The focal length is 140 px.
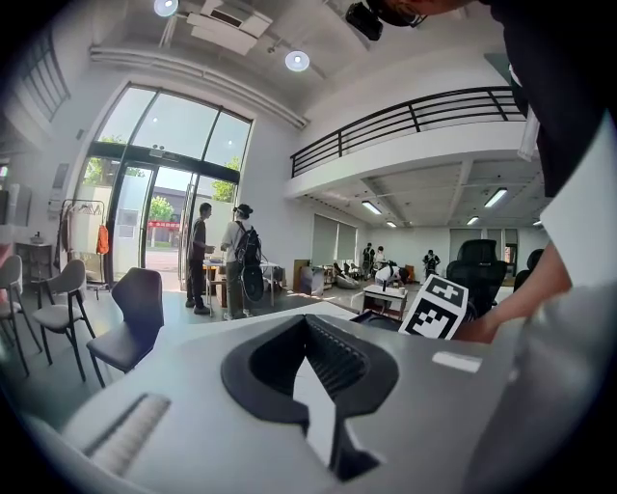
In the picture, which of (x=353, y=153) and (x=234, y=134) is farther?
(x=234, y=134)

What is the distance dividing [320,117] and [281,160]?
166.4 centimetres

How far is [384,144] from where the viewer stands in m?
1.94

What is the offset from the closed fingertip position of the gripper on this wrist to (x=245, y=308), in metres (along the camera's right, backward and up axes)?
(-0.892, -1.837, -0.889)

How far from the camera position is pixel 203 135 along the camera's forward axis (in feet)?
7.86

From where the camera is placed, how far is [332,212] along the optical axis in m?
5.34

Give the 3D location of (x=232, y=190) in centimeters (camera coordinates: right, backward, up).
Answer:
(-167.1, -303.2, 123.8)

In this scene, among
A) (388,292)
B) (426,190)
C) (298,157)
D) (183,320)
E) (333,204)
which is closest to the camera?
(183,320)

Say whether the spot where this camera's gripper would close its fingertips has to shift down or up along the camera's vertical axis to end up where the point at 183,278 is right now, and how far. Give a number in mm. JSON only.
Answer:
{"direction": "down", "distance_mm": 641}

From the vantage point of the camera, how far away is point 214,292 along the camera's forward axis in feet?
8.18

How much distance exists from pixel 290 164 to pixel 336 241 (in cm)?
330.9

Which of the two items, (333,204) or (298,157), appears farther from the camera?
(333,204)

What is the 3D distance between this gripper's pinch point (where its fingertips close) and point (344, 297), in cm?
433.7

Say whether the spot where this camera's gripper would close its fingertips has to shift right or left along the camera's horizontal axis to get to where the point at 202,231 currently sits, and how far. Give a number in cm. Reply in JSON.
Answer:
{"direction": "left", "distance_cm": 140.8}

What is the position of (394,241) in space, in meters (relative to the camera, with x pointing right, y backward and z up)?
(3.584, -5.300, 0.104)

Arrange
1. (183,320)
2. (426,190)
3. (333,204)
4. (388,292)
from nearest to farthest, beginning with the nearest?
(183,320), (388,292), (426,190), (333,204)

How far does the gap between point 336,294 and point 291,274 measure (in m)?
1.54

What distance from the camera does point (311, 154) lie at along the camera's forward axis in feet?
11.38

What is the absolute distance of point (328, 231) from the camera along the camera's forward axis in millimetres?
5307

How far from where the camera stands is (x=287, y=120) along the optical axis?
11.491 ft

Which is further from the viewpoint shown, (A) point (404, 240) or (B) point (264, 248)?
(A) point (404, 240)

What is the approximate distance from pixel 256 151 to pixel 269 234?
6.916 ft

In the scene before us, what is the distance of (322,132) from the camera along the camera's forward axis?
3.19m

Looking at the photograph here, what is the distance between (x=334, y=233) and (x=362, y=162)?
3.46 meters

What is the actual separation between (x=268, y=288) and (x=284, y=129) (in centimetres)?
445.6

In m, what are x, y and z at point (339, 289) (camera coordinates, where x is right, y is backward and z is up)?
(1.191, -4.847, -1.590)

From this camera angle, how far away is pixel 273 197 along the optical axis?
3554 mm
